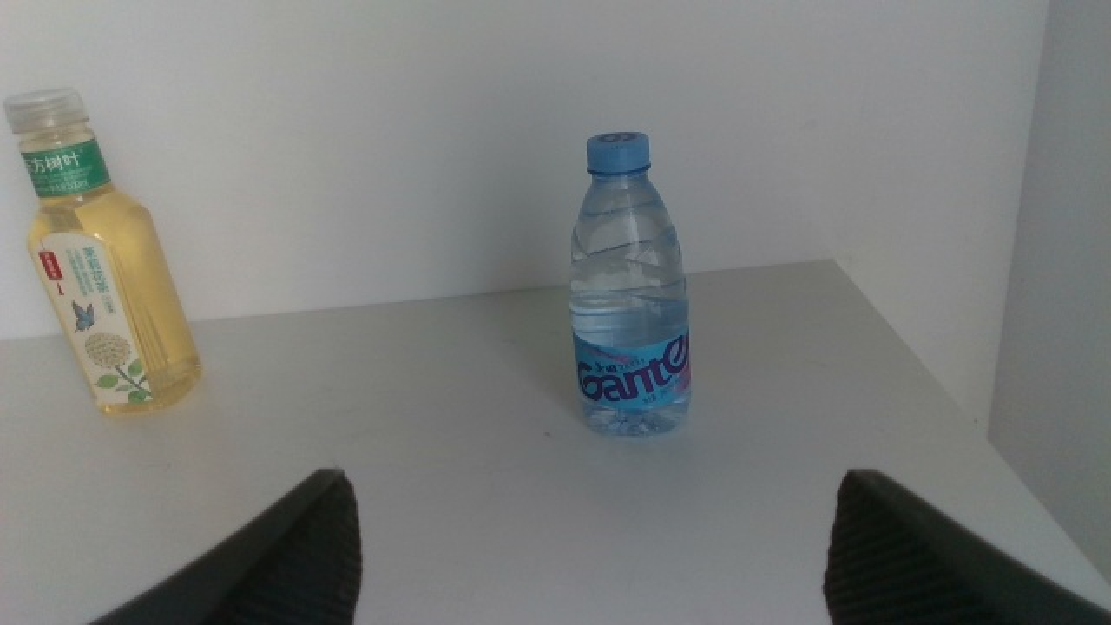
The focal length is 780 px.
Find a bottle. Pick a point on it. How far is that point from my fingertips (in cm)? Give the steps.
Where the fingertips would meet: pixel (599, 520), depth: about 11.9 cm
Bottle: pixel (94, 249), depth: about 47.5 cm
Forward = object depth - fingertip depth = 47.5 - 11.9 = 35.6 cm
Right of the fingertips: about -28.4 cm
Down from the fingertips: about -6.9 cm
Straight-line distance = sqrt(forward^2 + right^2 + down^2) = sqrt(35.6^2 + (-28.4)^2 + (-6.9)^2) = 46.1 cm
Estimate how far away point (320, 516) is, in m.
0.10
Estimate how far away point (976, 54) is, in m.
0.56
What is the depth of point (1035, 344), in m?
0.61
